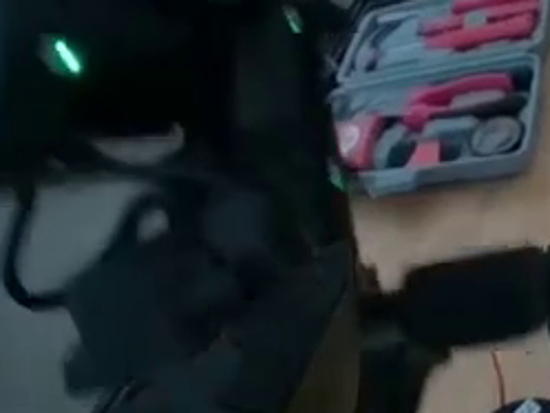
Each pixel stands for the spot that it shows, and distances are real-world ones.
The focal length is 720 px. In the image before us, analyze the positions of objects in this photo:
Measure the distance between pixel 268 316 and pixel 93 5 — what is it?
0.16 m

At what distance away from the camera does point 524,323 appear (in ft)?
0.64

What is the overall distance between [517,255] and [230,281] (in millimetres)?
84

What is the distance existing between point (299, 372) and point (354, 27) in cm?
71.2

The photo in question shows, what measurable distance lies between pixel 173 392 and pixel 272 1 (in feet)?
0.66

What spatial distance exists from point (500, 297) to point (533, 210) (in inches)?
12.00

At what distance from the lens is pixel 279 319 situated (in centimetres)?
8.1

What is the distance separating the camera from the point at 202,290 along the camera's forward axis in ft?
0.65

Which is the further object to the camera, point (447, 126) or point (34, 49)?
point (447, 126)

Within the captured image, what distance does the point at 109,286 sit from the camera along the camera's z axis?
208 mm

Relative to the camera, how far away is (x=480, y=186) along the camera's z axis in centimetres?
52.4

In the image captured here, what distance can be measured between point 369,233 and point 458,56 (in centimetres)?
19.0

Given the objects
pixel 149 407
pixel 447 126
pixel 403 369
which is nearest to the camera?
pixel 149 407

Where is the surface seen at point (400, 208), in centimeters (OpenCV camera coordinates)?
(9.9, 0.2, 55.1)

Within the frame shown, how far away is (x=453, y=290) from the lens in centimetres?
20.5

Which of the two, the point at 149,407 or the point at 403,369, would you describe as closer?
the point at 149,407

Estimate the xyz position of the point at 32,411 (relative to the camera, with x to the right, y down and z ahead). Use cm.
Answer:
(-59.2, 50.8, 193.4)

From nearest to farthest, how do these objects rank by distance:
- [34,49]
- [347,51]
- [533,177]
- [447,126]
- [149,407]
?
[149,407] → [34,49] → [533,177] → [447,126] → [347,51]

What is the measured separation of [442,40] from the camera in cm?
64.8

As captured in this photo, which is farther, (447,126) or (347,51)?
(347,51)

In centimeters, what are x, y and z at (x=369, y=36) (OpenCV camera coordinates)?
(9.7, -17.3, 71.5)

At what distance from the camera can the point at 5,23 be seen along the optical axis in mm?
200

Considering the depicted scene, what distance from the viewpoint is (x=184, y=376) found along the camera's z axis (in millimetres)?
70
